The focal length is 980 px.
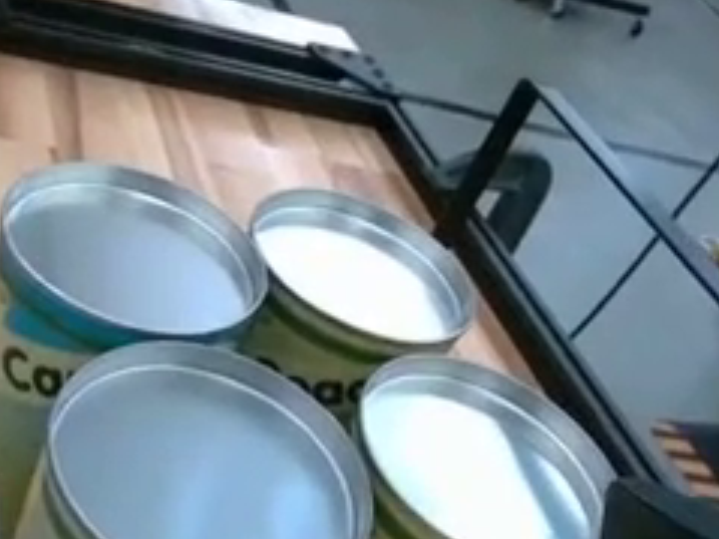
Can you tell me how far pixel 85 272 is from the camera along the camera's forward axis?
224 mm

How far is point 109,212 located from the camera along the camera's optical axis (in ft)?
0.810

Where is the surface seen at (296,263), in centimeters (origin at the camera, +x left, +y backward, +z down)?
(1.8, -26.8, -0.1)

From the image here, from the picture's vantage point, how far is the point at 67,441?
18.0 cm

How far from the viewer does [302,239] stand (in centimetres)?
28.0

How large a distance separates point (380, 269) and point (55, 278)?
0.102 meters

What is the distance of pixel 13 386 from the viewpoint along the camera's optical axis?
229 millimetres

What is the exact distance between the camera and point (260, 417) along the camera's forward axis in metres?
0.211

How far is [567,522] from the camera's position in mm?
224

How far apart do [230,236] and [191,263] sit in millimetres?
18

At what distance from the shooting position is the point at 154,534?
17.3cm

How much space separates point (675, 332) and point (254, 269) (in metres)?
2.412

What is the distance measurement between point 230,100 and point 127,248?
1.428 ft

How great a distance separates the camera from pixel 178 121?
60.9 centimetres

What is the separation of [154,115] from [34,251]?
0.393m

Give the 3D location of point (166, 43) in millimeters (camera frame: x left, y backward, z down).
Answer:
(132, -658, -152)

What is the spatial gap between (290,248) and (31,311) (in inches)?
3.12

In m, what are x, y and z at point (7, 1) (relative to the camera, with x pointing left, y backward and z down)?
(0.223, -0.602, -0.169)
